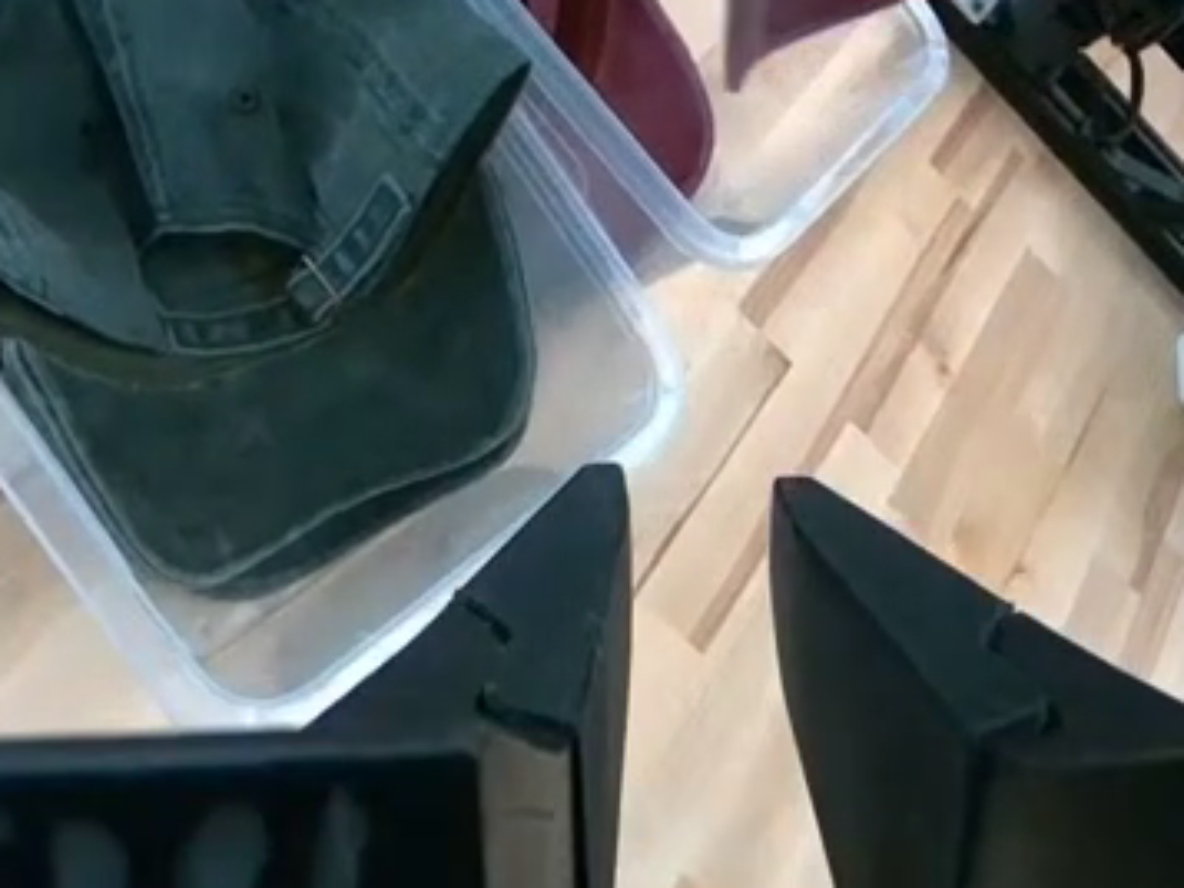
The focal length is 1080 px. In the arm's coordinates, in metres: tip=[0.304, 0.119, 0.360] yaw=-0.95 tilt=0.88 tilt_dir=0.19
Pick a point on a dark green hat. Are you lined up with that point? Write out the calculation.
Dark green hat: pixel (210, 223)
Where the gripper would land if it went straight down: (224, 739)
Gap right in the image ≈ -0.042 m
Gap up in the image ≈ 0.146 m
Image right, in the arm's axes = (cos(yaw), sin(yaw)) = (cos(-0.95), sin(-0.95)) = (0.582, -0.813)
Image up, in the arm's axes = (-sin(yaw), cos(yaw)) = (0.813, 0.582)
Move = gap right × image right + gap up × image up = -0.042 × (0.582, -0.813) + 0.146 × (0.813, 0.582) = (0.094, 0.119) m
Goal = tip + move = (0.304, 0.119) + (0.094, 0.119) = (0.398, 0.238) m
Length of the move = √(0.094² + 0.119²) = 0.152 m
Lined up (within 0.02 m)? 0.152 ≥ 0.02, so no
